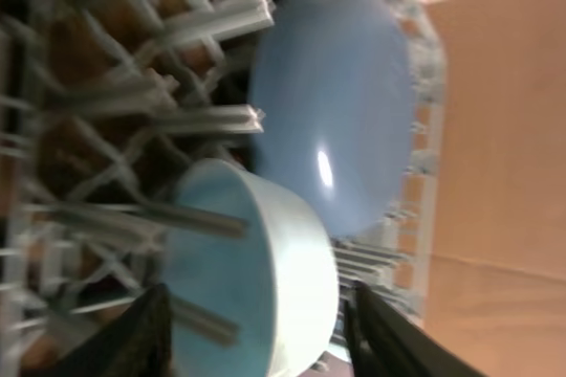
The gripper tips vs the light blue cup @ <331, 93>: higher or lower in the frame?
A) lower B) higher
A
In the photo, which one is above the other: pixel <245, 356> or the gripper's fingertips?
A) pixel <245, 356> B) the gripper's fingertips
B
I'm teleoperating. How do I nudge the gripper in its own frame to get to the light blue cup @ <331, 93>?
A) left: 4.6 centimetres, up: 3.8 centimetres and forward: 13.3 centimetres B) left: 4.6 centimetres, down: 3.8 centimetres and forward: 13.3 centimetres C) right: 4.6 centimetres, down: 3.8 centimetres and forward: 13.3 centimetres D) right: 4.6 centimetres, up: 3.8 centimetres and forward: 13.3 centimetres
D
